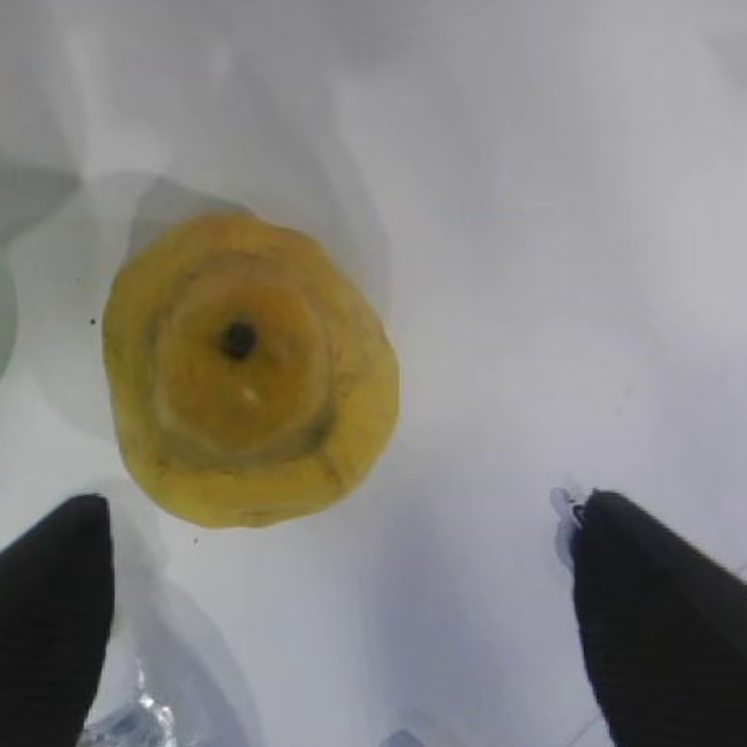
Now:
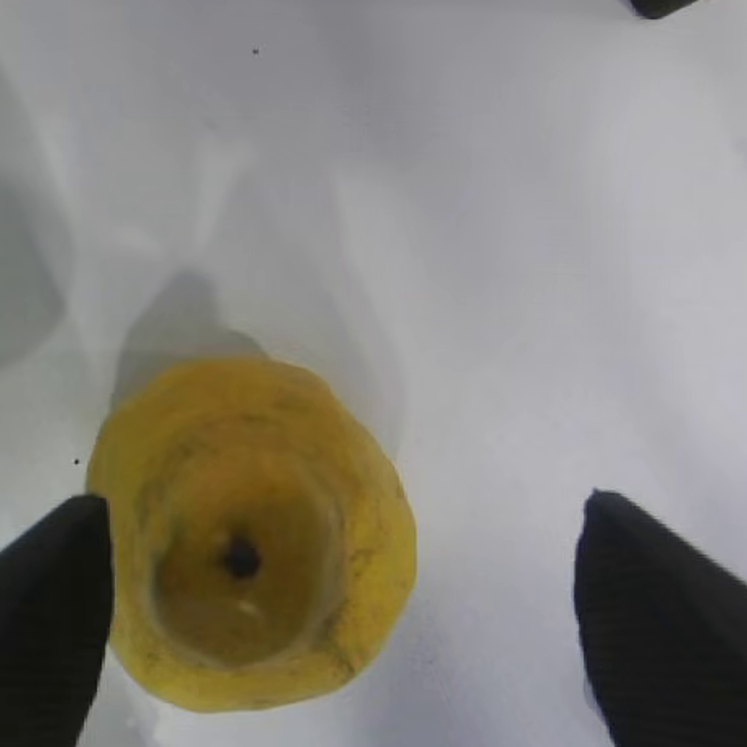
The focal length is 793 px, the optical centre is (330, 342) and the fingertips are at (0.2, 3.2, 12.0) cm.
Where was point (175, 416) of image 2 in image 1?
[181, 254]
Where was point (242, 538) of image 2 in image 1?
[241, 324]
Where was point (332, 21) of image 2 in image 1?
out of view
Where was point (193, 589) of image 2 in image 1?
[197, 372]
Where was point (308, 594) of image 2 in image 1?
[300, 382]
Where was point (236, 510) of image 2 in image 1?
[235, 304]
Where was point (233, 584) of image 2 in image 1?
[233, 366]
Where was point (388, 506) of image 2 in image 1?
[372, 345]
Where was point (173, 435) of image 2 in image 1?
[180, 269]
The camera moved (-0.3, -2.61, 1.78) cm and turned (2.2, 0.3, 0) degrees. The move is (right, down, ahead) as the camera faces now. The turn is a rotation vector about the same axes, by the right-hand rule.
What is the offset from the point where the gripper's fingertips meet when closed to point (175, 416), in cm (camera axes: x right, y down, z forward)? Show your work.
Match in image 1: (181, 254)
Lens distortion: small
Without the rotation = (181, 254) rotated by (-2.2, -0.3, 0) degrees = (177, 285)
Disparity in y = 285 - 416 = -131 px
Pixels from centre = 285 - 342 = -57 px
Depth = (focal length × move down - pixels from centre × move ahead) / disparity = (793 × (-2.61) - (-57) × 1.78) / (-131) = (-2069.73 - (-101.46)) / (-131) = -1968.27 / (-131) = 15.0 cm
Right of the camera = (x - centre x) × depth / focal length = (175 - 330) × 15.0 / 793 = -2.9 cm
Down from the camera = (y - centre y) × depth / focal length = (416 - 342) × 15.0 / 793 = 1.4 cm
From the fingertips = (right, down, depth) - fingertips = (-2.9, 1.4, 15.0) - (0.2, 3.2, 12.0) = (-3.1, -1.8, 3.0) cm
Would the fingertips close on that exact spot? no
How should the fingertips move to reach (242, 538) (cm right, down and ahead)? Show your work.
Match in image 1: (241, 324)
Lens distortion: small
Without the rotation = (241, 324) rotated by (-2.2, -0.3, 0) degrees = (237, 354)
Disparity in y = 354 - 538 = -184 px
Pixels from centre = 354 - 342 = 12 px
Depth = (focal length × move down - pixels from centre × move ahead) / disparity = (793 × (-2.61) - 12 × 1.78) / (-184) = (-2069.73 - 21.36) / (-184) = -2091.09 / (-184) = 11.4 cm
Right of the camera = (x - centre x) × depth / focal length = (242 - 330) × 11.4 / 793 = -1.3 cm
Down from the camera = (y - centre y) × depth / focal length = (538 - 342) × 11.4 / 793 = 2.8 cm
From the fingertips = (right, down, depth) - fingertips = (-1.3, 2.8, 11.4) - (0.2, 3.2, 12.0) = (-1.5, -0.4, -0.6) cm
Would the fingertips close on that exact spot? yes
